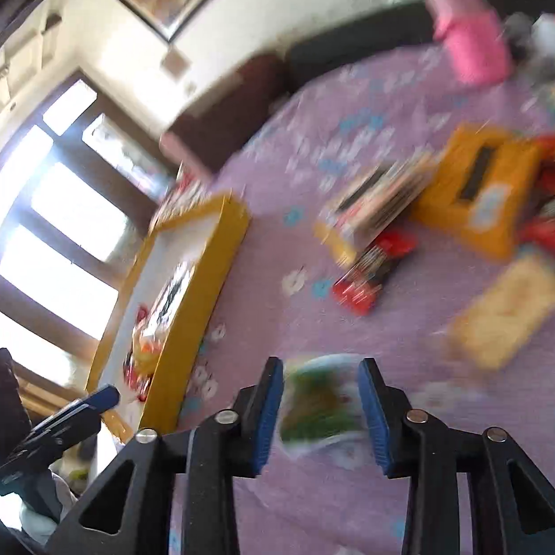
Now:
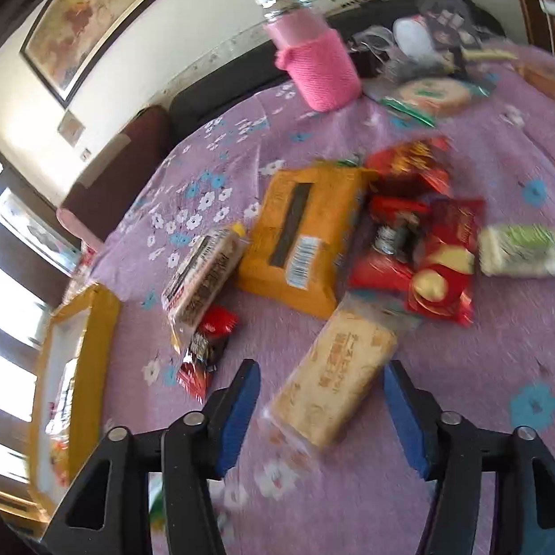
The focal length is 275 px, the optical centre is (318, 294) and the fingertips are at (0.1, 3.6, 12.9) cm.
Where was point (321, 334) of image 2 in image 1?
[502, 274]
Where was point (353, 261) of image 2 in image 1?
[527, 219]
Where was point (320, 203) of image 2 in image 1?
[506, 162]
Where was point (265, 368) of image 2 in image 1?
[439, 294]
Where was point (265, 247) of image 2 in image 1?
[452, 186]
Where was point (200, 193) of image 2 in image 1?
[357, 127]
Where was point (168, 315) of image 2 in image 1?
[345, 226]
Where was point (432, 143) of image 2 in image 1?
out of view
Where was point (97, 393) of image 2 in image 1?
[211, 300]
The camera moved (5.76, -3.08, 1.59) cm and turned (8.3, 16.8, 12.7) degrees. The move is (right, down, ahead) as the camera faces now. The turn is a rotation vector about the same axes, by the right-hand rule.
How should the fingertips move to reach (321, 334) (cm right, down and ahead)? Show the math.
Match in image 1: (502, 274)
Lens distortion: too large to triangulate
Depth by eye ≈ 12.9 cm
Right of the camera = (x − centre x) × depth ÷ focal length = (321 − 318) × 12.9 ÷ 275 = 0.1 cm
Down from the camera = (y − centre y) × depth ÷ focal length = (334 − 294) × 12.9 ÷ 275 = 1.9 cm
From the fingertips = (right, down, depth) − fingertips = (0.1, 1.9, 12.9) − (0.1, 3.6, 12.9) = (0.0, -1.7, 0.0) cm
Would closing now pinch that exact spot? maybe
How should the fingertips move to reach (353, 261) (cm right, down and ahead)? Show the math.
Match in image 1: (527, 219)
Lens distortion: too large to triangulate
Depth by eye ≈ 16.1 cm
Right of the camera = (x − centre x) × depth ÷ focal length = (353 − 318) × 16.1 ÷ 275 = 2.0 cm
Down from the camera = (y − centre y) × depth ÷ focal length = (261 − 294) × 16.1 ÷ 275 = -1.9 cm
From the fingertips = (right, down, depth) − fingertips = (2.0, -1.9, 16.1) − (0.1, 3.6, 12.9) = (1.9, -5.5, 3.2) cm
Would closing now pinch that exact spot? no
